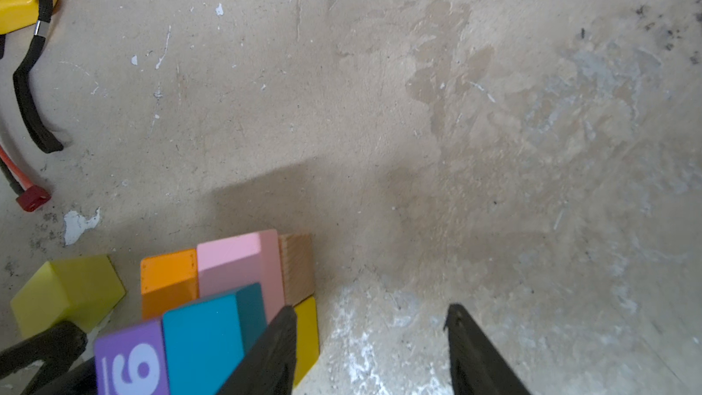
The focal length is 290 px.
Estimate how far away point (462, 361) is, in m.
0.078
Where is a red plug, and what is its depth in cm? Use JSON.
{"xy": [35, 196], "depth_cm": 19.5}
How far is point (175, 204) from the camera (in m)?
0.180
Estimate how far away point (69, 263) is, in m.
0.164
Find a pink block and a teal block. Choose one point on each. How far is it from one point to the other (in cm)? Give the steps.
Pink block: at (237, 261), depth ≈ 11.7 cm
Teal block: at (214, 328), depth ≈ 9.9 cm
Offset across the image ≈ 1.5 cm
Depth offset = 11.7 - 9.9 = 1.8 cm
Distance = √(offset across the image² + depth offset²) = √(1.5² + 1.8²) = 2.3 cm
